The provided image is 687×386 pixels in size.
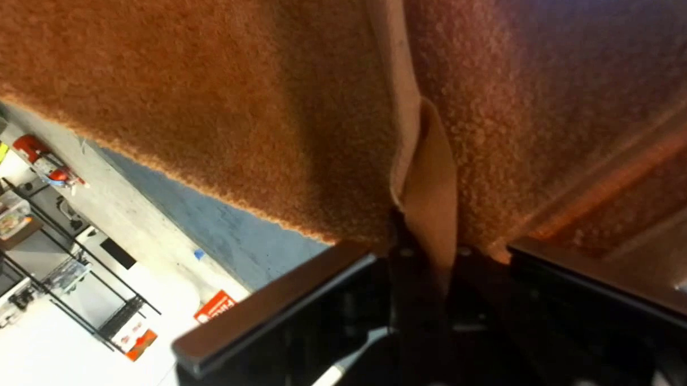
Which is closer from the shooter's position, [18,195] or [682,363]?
[682,363]

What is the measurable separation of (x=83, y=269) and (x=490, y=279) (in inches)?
151.93

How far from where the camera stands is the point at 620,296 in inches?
4.16

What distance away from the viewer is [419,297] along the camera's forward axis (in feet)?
0.335

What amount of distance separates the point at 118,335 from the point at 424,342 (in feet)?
12.650

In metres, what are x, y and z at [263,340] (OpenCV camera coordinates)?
(-0.018, 0.032, 0.092)

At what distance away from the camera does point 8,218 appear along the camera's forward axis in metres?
3.054

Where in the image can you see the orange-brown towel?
(224, 100)

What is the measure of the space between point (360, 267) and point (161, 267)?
8.596 feet

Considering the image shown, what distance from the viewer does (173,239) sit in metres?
2.100

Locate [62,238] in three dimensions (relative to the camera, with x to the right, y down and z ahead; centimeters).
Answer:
(-219.0, 35.2, 325.6)

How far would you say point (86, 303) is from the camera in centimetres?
330.0

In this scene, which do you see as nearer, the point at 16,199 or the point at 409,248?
the point at 409,248

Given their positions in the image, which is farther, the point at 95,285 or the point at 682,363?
the point at 95,285

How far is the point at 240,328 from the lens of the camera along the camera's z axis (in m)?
0.094

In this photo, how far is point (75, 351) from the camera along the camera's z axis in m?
3.196

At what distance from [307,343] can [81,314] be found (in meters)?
3.873

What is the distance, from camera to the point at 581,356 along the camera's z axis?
8.1 centimetres
